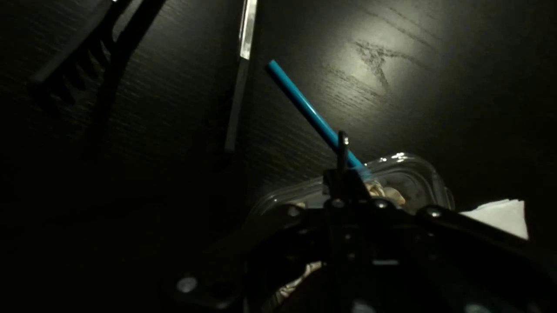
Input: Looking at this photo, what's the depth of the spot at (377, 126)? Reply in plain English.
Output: Seen from the camera, the spot at (377, 126) lies at a depth of 27.9 cm.
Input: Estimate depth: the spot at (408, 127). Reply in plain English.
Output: The camera sees the spot at (408, 127) at a depth of 28.5 cm.
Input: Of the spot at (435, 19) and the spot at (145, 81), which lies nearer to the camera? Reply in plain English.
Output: The spot at (435, 19) and the spot at (145, 81) differ in depth, and the closer of them is the spot at (145, 81).
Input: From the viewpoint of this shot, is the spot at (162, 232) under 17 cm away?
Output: Nope
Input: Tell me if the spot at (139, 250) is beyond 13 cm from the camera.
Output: Yep
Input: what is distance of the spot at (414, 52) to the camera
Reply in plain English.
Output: The spot at (414, 52) has a depth from the camera of 28.7 cm.
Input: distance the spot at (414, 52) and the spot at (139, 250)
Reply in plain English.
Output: The estimated distance from the spot at (139, 250) to the spot at (414, 52) is 28.4 cm.
